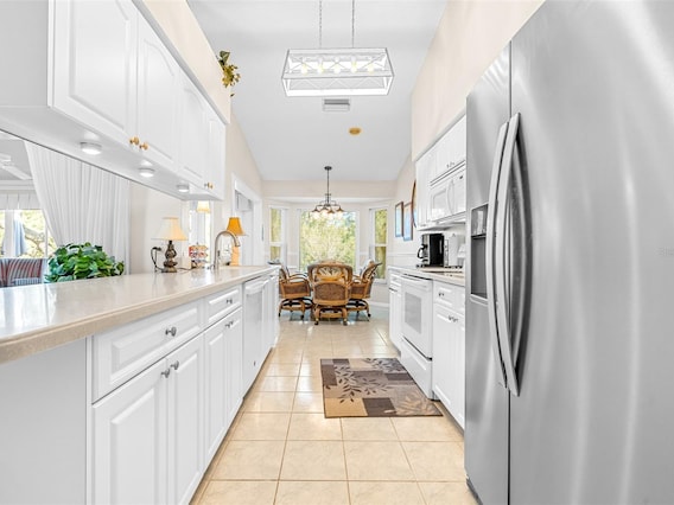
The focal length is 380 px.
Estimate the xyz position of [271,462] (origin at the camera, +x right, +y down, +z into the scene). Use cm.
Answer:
(-34, 108, 191)

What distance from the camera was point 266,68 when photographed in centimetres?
429

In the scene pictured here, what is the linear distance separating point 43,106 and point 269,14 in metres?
2.84

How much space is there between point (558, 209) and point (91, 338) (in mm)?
1180

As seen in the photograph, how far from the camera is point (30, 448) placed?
79 cm

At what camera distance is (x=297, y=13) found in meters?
3.37

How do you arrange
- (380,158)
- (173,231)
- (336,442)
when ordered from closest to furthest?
(336,442) < (173,231) < (380,158)

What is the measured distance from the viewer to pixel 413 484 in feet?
5.83

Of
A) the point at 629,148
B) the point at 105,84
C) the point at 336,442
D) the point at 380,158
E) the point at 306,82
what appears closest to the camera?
the point at 629,148

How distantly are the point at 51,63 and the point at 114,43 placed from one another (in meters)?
0.39

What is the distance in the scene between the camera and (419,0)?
3.26 m

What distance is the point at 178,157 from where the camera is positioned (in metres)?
2.14

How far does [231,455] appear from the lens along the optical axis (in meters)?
1.96

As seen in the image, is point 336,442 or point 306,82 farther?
point 306,82

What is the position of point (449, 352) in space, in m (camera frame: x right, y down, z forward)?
(0.70, 0.63, 2.38)

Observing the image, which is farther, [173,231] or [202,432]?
[173,231]

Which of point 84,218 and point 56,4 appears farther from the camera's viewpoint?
point 84,218

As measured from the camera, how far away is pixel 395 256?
719cm

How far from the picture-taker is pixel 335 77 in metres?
2.93

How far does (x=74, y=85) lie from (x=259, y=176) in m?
6.03

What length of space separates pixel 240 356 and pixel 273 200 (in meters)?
5.76

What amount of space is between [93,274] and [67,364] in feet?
5.50

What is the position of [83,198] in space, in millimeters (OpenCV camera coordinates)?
(-1594, -339, 2294)
